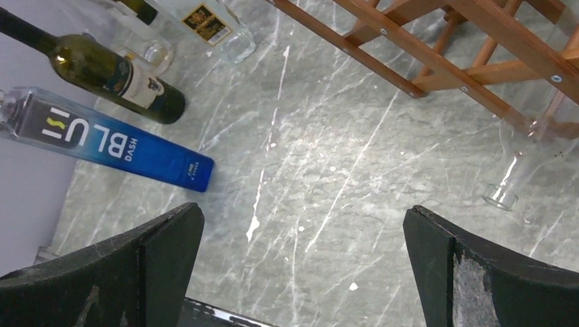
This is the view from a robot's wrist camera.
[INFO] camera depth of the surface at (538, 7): 36 centimeters
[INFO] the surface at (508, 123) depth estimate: 34 centimeters
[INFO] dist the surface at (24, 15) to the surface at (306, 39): 58 centimeters
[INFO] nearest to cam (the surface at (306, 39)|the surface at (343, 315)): the surface at (343, 315)
